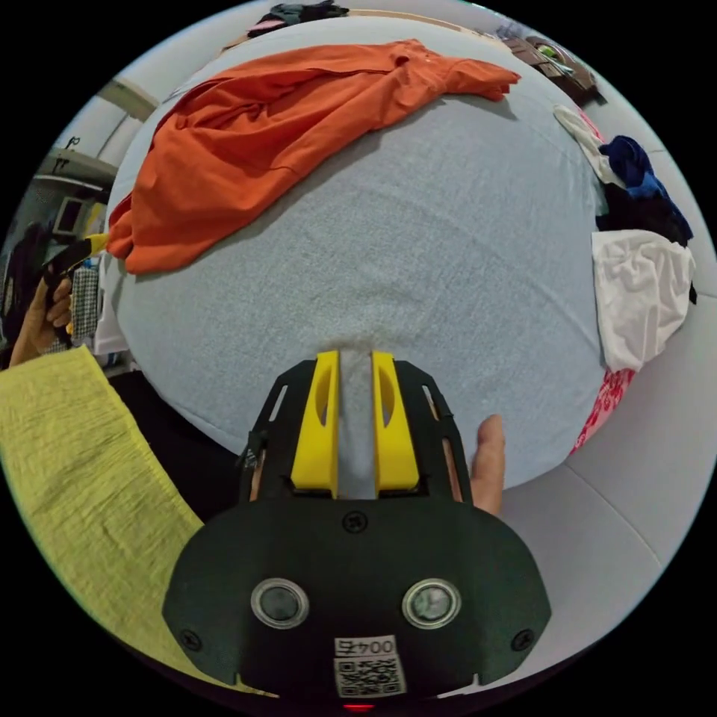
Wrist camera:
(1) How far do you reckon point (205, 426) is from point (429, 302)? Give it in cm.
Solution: 36.4 centimetres
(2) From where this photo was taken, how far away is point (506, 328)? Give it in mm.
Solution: 238 millimetres
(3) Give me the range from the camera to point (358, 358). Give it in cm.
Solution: 24.3 centimetres
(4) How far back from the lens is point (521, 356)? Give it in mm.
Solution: 246 millimetres
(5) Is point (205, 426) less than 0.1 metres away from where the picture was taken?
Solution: No
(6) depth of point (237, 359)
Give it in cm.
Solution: 24.1 centimetres
